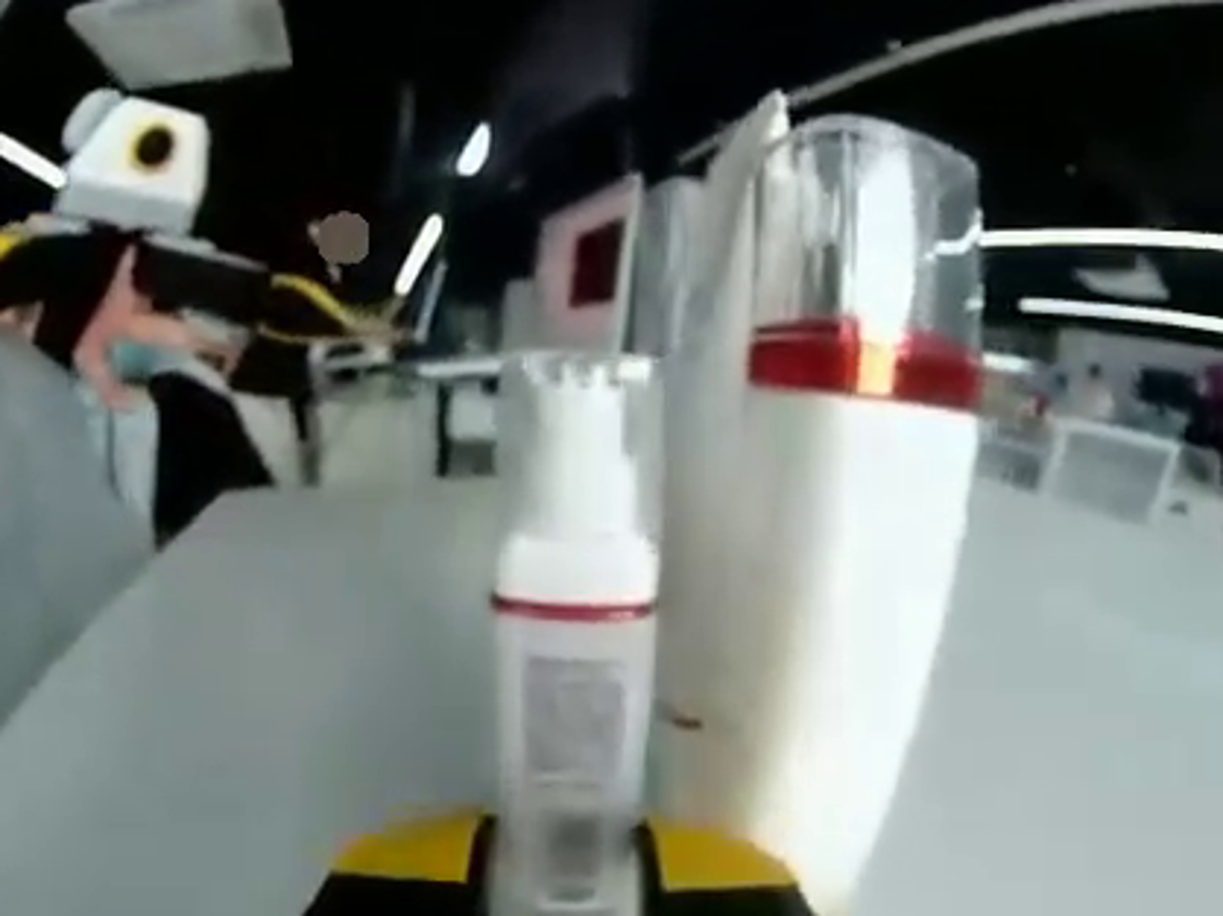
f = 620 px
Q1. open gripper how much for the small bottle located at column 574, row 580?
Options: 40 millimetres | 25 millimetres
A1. 25 millimetres

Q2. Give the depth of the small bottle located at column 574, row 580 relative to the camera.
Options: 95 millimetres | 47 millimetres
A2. 95 millimetres

